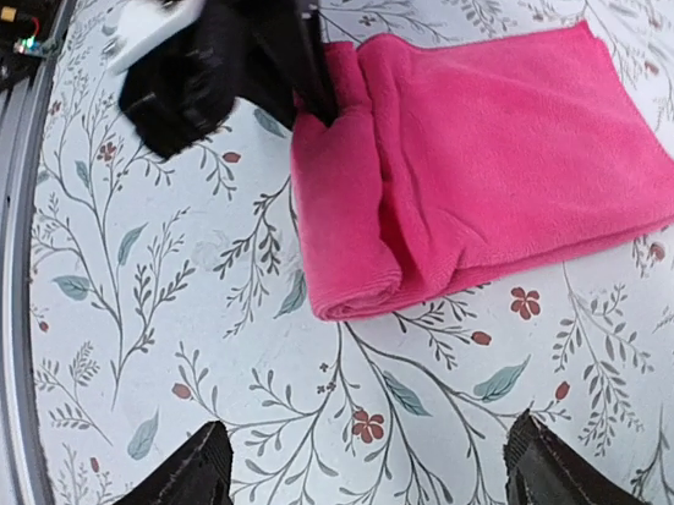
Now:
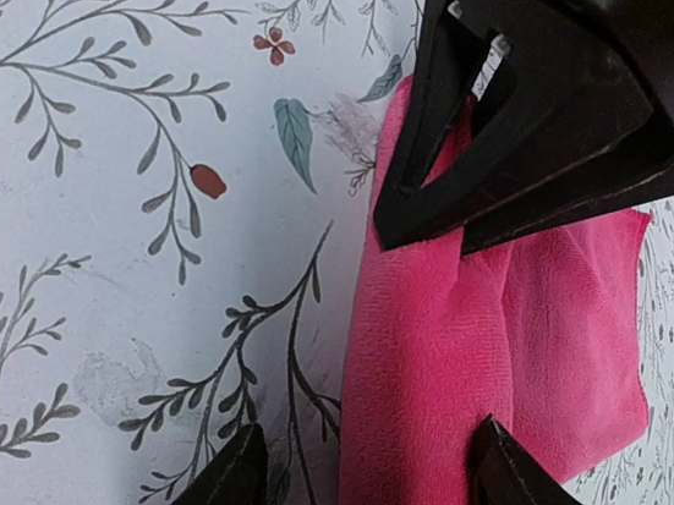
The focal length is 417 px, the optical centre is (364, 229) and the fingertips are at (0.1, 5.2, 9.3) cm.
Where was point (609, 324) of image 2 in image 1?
[574, 114]
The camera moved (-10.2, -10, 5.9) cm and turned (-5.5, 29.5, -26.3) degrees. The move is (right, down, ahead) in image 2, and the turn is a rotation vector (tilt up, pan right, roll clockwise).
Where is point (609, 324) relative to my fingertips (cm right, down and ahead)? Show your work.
Same point in image 1: (574, 114)
Lens distortion: large, but it mostly cancels out here
With the camera's turn undone = (574, 114) rotated by (5.5, -29.5, 26.3) degrees = (386, 137)
Parallax in x = 386 − 609 = -223 px
Pixels from centre = 386 − 364 = 22 px
Depth = (focal length × move right − pixels from centre × move ahead) ÷ parallax = (417 × (-10.2) − 22 × 5.9) ÷ (-223) = (-4253.4 − 129.8) ÷ (-223) = -4383.2 ÷ (-223) = 19.7 cm
Right of the camera ≈ 13.5 cm
Down from the camera ≈ 5.2 cm
Offset = (right, down, depth) − fingertips = (13.5, 5.2, 19.7) − (0.1, 5.2, 9.3) = (13.4, 0.0, 10.4) cm
Would closing now pinch that exact spot? no
